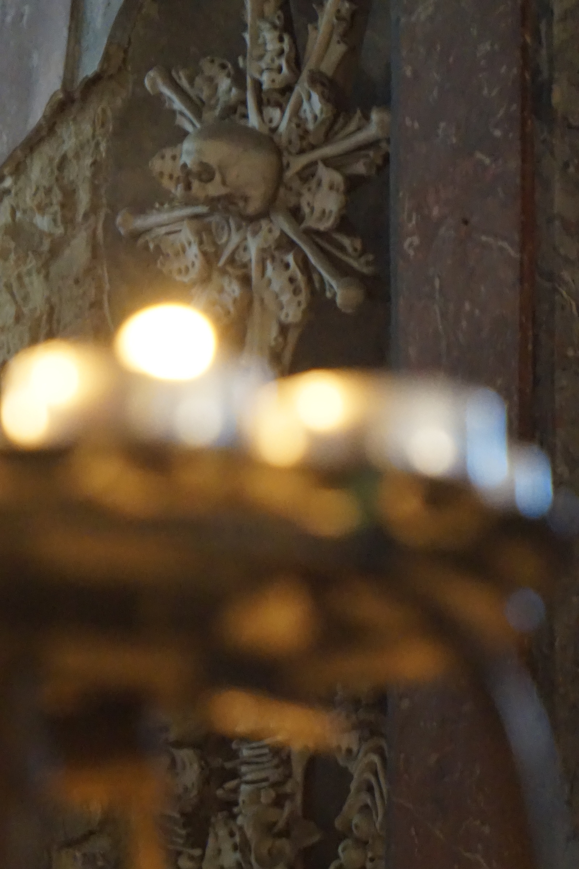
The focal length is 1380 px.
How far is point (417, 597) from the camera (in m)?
1.73
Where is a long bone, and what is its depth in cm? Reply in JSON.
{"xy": [322, 263], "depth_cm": 231.7}
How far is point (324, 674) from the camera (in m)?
1.77
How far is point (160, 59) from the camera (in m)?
2.56
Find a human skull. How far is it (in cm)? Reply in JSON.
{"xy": [230, 169], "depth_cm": 237.3}
